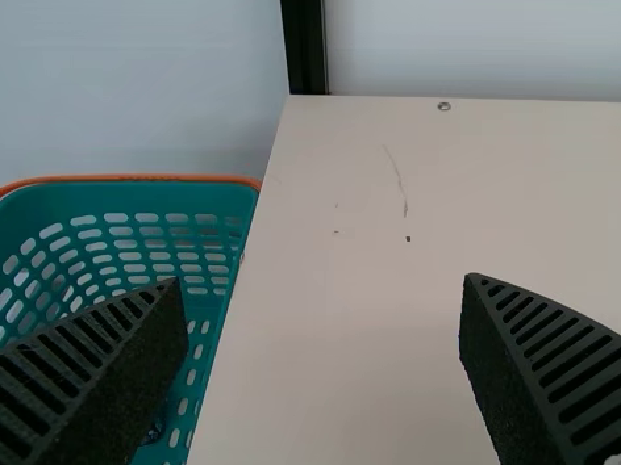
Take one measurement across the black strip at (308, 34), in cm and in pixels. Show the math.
True size: about 4.0 cm
Endpoints: (284, 36), (324, 34)
Size in the image = sqrt((324 - 284)^2 + (36 - 34)^2) = 40 px
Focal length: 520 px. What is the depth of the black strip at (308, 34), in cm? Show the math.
Distance = focal length * true size / size in the image = 520 * 4.0 / 40 = 52.0 cm
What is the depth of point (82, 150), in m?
0.687
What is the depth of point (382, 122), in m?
0.521
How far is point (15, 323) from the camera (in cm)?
49.7
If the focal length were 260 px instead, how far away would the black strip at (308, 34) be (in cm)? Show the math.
Distance = focal length * true size / size in the image = 260 * 4.0 / 40 = 26.0 cm
